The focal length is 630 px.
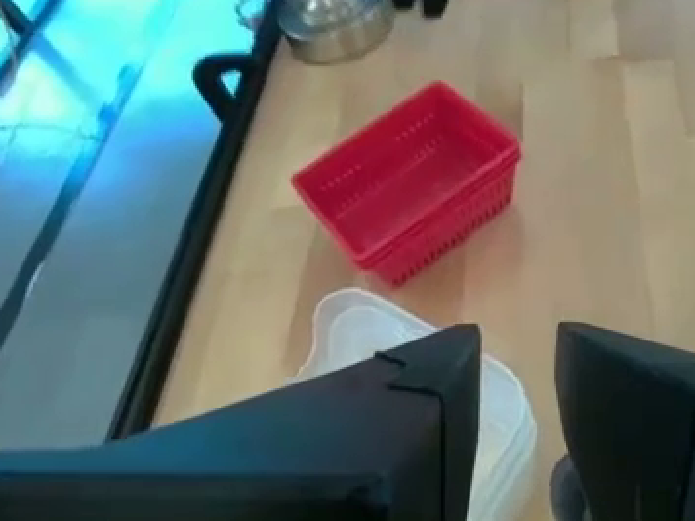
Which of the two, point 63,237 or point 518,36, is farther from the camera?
point 63,237

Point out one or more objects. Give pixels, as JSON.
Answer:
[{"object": "clear baskets", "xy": [500, 438]}]

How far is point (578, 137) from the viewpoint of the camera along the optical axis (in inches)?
21.53

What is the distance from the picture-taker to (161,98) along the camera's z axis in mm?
2509

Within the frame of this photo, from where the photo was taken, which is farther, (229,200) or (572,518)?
(229,200)

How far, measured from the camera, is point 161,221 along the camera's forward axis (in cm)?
208.1

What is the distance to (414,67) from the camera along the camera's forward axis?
27.03 inches

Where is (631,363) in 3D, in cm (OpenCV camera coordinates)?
(3.5, 1.3, 7.3)

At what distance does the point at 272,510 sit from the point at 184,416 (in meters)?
0.498

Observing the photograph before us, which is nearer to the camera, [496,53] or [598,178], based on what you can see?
[598,178]

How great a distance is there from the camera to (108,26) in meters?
2.968

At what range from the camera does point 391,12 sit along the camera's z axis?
744 millimetres

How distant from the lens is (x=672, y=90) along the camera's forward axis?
543 millimetres

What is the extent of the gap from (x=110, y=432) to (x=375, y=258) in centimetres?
24.2

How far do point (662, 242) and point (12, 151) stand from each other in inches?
102.88

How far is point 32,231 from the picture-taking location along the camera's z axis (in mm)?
2246

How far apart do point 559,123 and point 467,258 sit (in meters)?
0.170

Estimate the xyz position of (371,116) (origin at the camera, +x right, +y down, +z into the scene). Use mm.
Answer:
(27, -150, 660)
